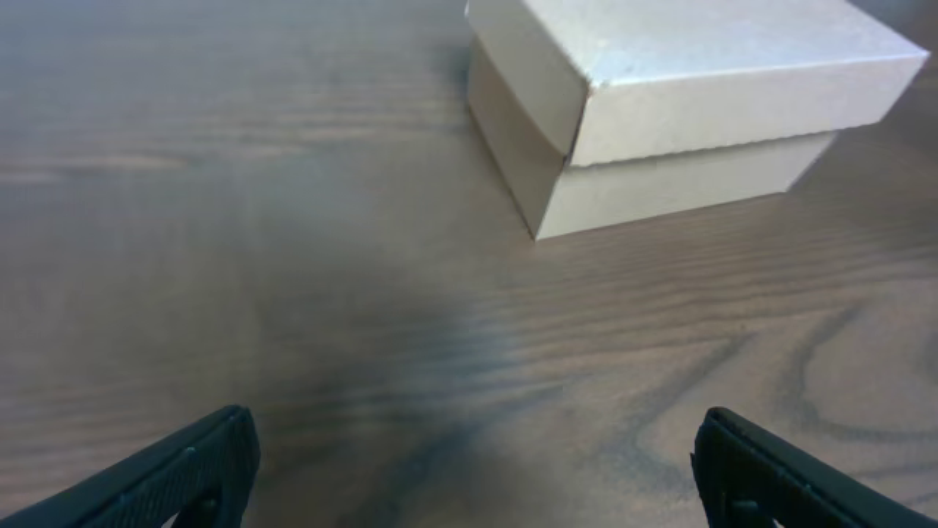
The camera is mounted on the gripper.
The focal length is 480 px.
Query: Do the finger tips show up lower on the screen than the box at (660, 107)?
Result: Yes.
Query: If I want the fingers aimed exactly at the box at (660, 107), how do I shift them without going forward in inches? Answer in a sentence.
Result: The planar move that aligns the end effector with the box at (660, 107) is 3.2 in to the right and 1.7 in up.
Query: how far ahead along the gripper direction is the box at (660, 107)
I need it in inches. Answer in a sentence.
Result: Along where the gripper points, the separation between its tips and the box at (660, 107) is 5.7 in.
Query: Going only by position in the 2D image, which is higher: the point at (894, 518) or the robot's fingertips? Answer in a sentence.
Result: In the 2D image, the robot's fingertips appear higher than the point at (894, 518).
